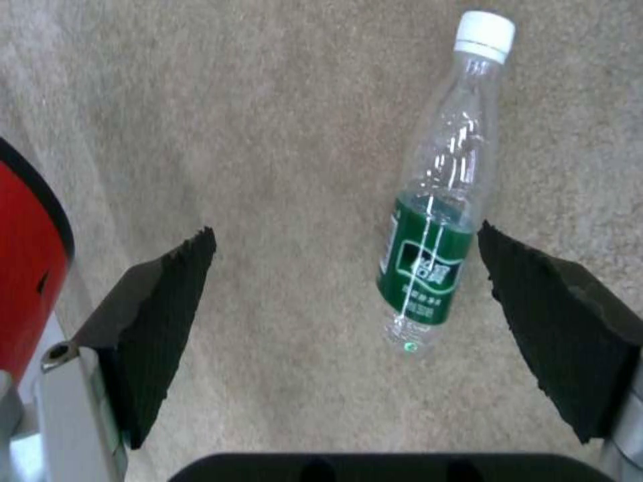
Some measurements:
Give the 3D distance separating the bottle at 439,200 and the point at 586,118. Reply in plain English.
Answer: Estimated: 10.9 cm.
nearer the camera? the point at 548,86 or the point at 5,114
Reply in plain English.
Answer: That would be the point at 548,86.
How far is the bottle at 439,200 from me, looking through this camera? Reply in plain English.
Answer: Close to 22.0 cm.
Quick one: depth of the point at 414,344? Reply in plain English.
Answer: 24.3 cm or so.
So which is further, the point at 586,118 or the point at 72,310? Reply in plain English.
Answer: The point at 72,310 is further.
distance from camera to the point at 495,34? Reply in plain English.
Answer: 19.7 cm or so.
